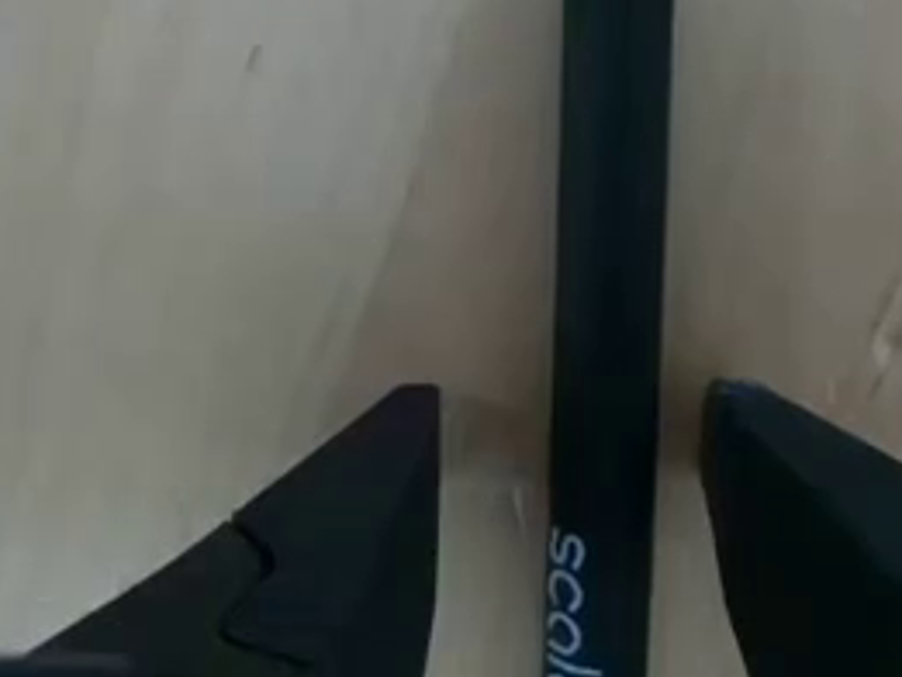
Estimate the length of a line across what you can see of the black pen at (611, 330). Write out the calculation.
True size: about 1.0 cm
Endpoints: (554, 328), (661, 332)
Apparent size = sqrt((661 - 554)^2 + (332 - 328)^2) = 107 px
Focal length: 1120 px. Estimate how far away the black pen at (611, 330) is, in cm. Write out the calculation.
Distance = focal length * true size / apparent size = 1120 * 1.0 / 107 = 10.5 cm
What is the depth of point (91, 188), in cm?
11.7
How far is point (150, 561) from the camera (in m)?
0.121
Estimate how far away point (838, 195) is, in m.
0.115
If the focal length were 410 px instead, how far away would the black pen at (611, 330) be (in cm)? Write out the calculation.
Distance = focal length * true size / apparent size = 410 * 1.0 / 107 = 3.8 cm
